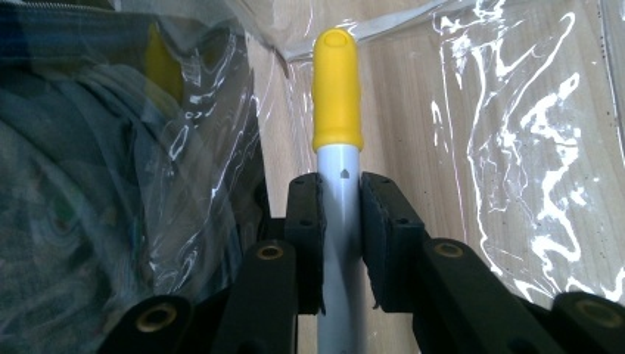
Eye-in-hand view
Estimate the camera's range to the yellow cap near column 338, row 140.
11cm

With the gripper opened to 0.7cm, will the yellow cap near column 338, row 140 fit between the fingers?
Nope

